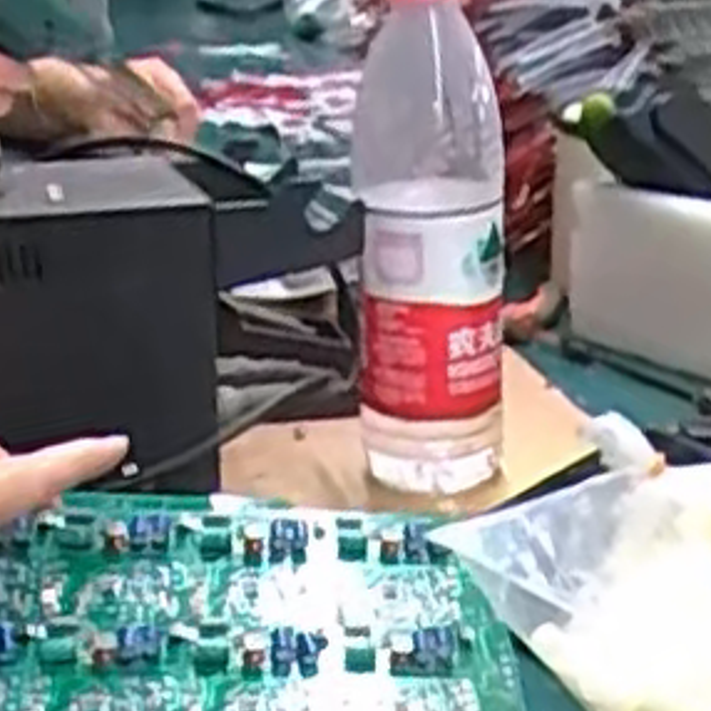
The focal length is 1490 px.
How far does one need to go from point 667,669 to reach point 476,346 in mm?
222

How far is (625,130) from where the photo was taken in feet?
2.672

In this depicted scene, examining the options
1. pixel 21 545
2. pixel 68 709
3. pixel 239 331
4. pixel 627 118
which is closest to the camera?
pixel 68 709

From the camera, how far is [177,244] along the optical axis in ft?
1.920

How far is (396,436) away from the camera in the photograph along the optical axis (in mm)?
651

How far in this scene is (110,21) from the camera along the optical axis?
2454mm

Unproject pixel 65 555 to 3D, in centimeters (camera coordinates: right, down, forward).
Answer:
(-9.3, 6.5, 48.4)

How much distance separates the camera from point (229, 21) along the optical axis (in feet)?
8.883

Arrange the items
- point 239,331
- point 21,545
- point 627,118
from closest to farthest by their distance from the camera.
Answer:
1. point 21,545
2. point 239,331
3. point 627,118

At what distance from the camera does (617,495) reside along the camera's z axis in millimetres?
489

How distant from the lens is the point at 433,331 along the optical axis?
616 mm

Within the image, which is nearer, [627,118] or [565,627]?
[565,627]

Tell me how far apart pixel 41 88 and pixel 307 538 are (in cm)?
74.9

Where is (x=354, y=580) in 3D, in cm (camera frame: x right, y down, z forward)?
(0.0, 7.4, 49.1)

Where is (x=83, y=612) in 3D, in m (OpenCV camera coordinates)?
(-0.084, 0.079, 0.461)

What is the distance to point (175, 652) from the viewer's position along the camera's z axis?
45.4 centimetres

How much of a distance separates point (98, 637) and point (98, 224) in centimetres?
18.0

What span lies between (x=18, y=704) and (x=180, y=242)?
212 millimetres

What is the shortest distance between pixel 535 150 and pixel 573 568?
23.48 inches

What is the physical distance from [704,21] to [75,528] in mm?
656

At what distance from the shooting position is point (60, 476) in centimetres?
47.2

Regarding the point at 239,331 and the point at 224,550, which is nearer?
the point at 224,550

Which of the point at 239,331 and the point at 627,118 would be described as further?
the point at 627,118
